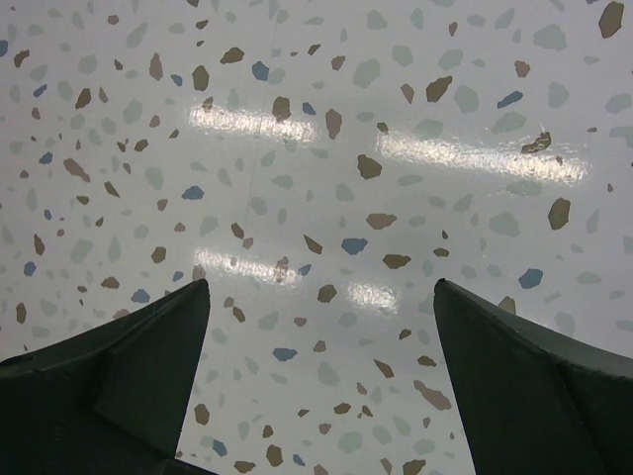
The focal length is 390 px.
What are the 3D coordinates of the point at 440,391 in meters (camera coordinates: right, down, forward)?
(0.084, 0.107, 0.280)

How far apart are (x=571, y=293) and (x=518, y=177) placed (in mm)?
84

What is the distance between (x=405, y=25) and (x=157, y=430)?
0.271m

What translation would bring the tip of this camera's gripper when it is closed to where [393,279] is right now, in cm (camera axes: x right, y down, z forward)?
(5.1, 0.8, 13.0)

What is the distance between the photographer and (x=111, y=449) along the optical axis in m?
0.081

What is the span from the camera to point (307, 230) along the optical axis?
0.954 feet

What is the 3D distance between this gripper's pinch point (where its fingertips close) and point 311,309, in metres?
0.151

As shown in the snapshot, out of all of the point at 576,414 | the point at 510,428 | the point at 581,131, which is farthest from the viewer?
the point at 581,131

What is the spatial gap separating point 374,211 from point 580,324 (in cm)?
15.5

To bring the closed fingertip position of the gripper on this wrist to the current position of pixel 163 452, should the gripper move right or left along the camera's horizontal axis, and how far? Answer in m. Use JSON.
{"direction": "left", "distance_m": 0.043}

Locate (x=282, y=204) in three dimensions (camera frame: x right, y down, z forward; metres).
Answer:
(-0.032, -0.030, 0.293)

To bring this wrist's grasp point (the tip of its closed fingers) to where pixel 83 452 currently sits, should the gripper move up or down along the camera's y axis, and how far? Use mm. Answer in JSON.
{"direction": "down", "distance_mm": 22}

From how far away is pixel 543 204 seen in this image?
0.826 feet

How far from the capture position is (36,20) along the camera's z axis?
0.327 meters

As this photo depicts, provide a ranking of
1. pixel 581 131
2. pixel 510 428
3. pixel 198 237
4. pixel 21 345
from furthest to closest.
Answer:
pixel 21 345
pixel 198 237
pixel 581 131
pixel 510 428

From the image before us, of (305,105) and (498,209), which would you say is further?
(305,105)

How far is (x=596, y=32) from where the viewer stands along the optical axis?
23.5 cm

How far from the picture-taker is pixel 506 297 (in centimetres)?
26.3

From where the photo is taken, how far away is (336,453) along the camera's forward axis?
0.304 meters

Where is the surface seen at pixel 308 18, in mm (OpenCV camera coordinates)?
(-12, -160, 274)

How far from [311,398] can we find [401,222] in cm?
15.4

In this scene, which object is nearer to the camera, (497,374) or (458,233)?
(497,374)

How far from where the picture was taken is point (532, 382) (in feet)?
0.261

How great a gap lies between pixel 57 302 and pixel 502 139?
0.395 m

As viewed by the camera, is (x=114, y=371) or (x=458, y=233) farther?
(x=458, y=233)

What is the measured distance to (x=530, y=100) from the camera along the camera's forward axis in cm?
24.7

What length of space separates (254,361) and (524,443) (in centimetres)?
25.5
